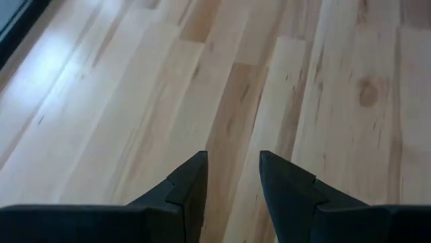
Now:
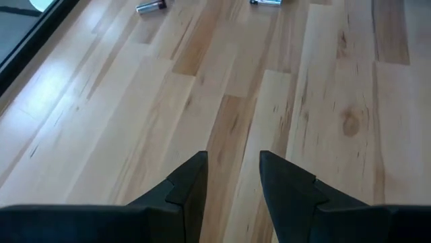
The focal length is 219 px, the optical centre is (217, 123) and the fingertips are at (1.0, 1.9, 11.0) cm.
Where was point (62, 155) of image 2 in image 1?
[69, 125]
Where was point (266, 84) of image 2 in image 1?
[279, 52]
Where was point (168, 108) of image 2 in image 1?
[175, 76]
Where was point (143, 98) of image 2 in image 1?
[149, 66]
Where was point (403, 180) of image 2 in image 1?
[421, 153]
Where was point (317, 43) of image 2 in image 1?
[336, 7]
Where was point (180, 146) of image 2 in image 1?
[188, 116]
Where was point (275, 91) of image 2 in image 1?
[288, 59]
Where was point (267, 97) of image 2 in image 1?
[280, 66]
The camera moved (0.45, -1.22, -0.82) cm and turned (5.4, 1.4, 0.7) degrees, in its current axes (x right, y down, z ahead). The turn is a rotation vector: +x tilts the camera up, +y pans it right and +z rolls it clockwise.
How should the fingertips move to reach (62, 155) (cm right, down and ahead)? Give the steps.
In image 1: (69, 125)
Lens distortion: small
With the camera's turn undone = (69, 125) rotated by (-5.4, -1.4, -0.7) degrees = (60, 148)
Disparity in y = 148 - 155 = -7 px, too small to triangulate
Depth by eye ~ 26.5 cm
Right of the camera = (x - centre x) * depth / focal length = (62 - 217) * 26.5 / 219 = -18.8 cm
Down from the camera = (y - centre y) * depth / focal length = (155 - 123) * 26.5 / 219 = 3.9 cm
From the fingertips = (right, down, depth) - fingertips = (-18.8, 3.9, 26.5) - (1.0, 1.9, 11.0) = (-19.8, 2.0, 15.5) cm
Between the fingers? no
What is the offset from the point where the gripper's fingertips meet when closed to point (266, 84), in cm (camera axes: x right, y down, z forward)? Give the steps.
In image 1: (279, 52)
Lens distortion: small, but the point shifts too little to triangulate reliably
Depth by eye ~ 28.1 cm
Right of the camera = (x - centre x) * depth / focal length = (266 - 217) * 28.1 / 219 = 6.3 cm
Down from the camera = (y - centre y) * depth / focal length = (84 - 123) * 28.1 / 219 = -5.0 cm
From the fingertips = (right, down, depth) - fingertips = (6.3, -5.0, 28.1) - (1.0, 1.9, 11.0) = (5.3, -6.9, 17.1) cm
Between the fingers? no
